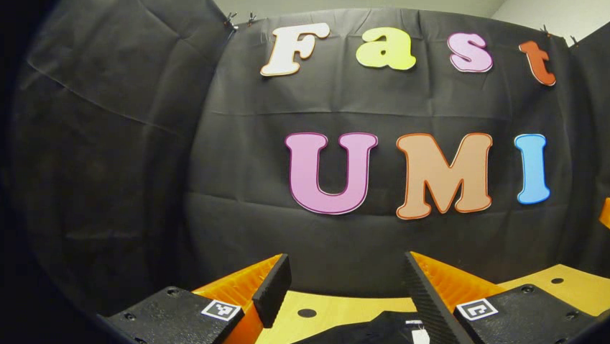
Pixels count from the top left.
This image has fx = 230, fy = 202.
Input: What's the range from the camera to the table at (x=327, y=316) in centimeters? Tell me briefly.
Output: It's roughly 51.9 centimeters from the lens.
Input: What's the z-distance of pixel (x=419, y=134) from the camera in centimeters? Tell me briefly.
Output: Roughly 62.8 centimeters.
Input: I want to know how far pixel (x=248, y=243) is from the table at (x=327, y=316). Answer in centimeters. Tell me briefly.
Output: ~37.8 centimeters
Input: How much distance lies between pixel (x=466, y=70) and pixel (x=419, y=134), point to point in centimeters? Tell me briefly.
Output: That's roughly 35.0 centimeters.
Input: Depth reading at pixel (x=466, y=70) in centimeters? Tell me briefly.
Output: About 57.9 centimeters from the camera.
Input: Give the depth of pixel (x=248, y=243) relative to the camera. Answer in centimeters. Tell me briefly.
Output: Around 74.9 centimeters.
Input: How far is pixel (x=515, y=29) from where the picture was taken in centimeters? Tell me briefly.
Output: About 47.2 centimeters from the camera.
